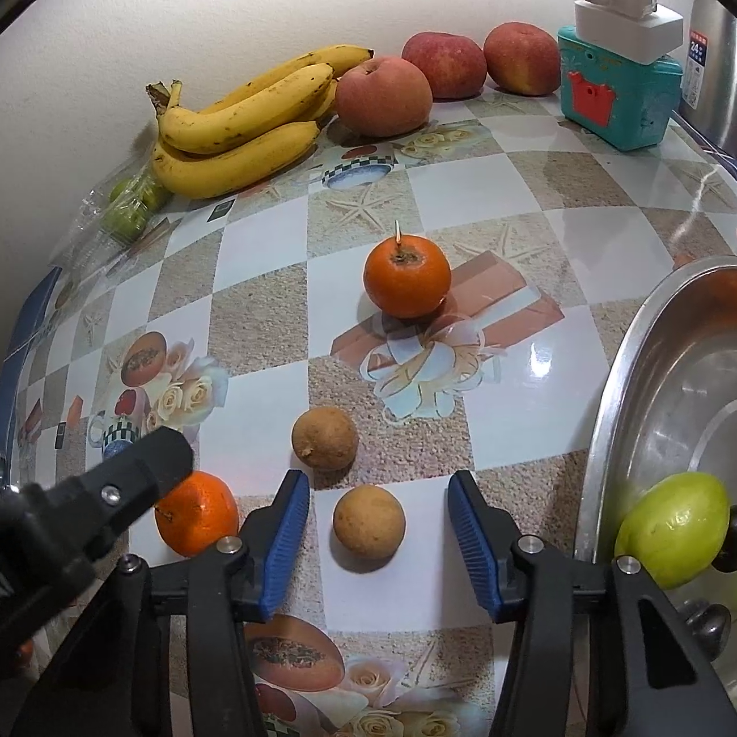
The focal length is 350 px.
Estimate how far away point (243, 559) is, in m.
0.071
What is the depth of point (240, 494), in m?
0.147
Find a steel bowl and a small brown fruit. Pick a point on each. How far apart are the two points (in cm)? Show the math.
Steel bowl: at (668, 395), depth ≈ 10.7 cm
Small brown fruit: at (325, 436), depth ≈ 12.1 cm
Offset in the image plane ≈ 14.0 cm
Depth offset = 12.1 − 10.7 = 1.4 cm
Total distance = √(offset in the image plane² + depth offset²) = √(14.0² + 1.4²) = 14.1 cm
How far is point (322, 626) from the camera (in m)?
0.118
